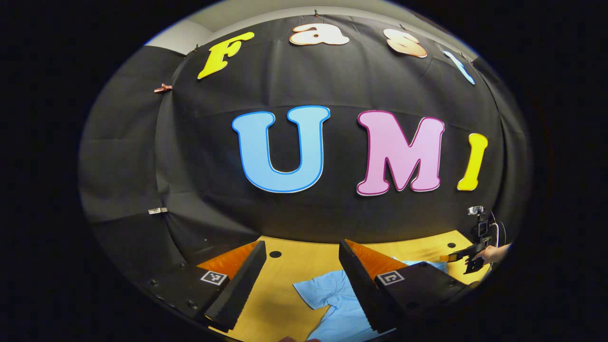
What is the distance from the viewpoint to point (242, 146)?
513mm

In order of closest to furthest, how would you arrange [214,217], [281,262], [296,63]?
[296,63] → [281,262] → [214,217]

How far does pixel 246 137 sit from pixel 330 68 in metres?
0.405

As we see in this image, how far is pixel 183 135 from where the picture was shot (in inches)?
21.80

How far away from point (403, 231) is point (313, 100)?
2.292 feet

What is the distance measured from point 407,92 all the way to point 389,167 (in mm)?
324

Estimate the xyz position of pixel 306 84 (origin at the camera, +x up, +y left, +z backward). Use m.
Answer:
(0.336, 0.003, -0.429)

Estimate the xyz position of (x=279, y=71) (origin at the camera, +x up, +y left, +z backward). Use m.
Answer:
(0.417, 0.101, -0.421)

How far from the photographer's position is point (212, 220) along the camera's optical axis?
2.035ft

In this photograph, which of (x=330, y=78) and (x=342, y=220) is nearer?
(x=330, y=78)

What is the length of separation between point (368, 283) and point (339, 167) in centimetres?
44.4

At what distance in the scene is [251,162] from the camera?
0.525 m

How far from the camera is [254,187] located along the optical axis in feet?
1.854

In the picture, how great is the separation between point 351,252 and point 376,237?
585 millimetres

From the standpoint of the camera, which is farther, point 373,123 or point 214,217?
point 214,217

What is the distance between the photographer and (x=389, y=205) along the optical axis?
20.05 inches

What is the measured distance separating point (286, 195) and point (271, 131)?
0.264 m

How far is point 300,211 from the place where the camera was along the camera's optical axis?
577mm

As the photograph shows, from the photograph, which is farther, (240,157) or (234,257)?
(240,157)

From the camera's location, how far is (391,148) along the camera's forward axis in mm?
445

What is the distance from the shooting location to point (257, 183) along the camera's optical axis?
548mm

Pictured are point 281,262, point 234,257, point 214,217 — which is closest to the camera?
point 234,257

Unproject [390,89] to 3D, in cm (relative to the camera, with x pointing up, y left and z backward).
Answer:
(33.0, -28.4, -38.7)
